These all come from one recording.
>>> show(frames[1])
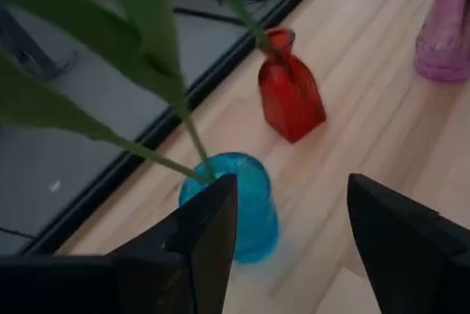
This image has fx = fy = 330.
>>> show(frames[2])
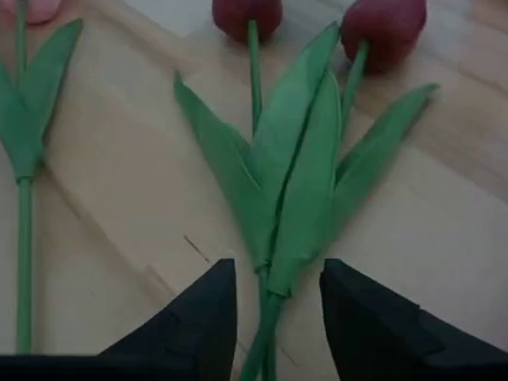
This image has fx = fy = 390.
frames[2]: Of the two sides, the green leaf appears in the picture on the right.
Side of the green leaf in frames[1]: left.
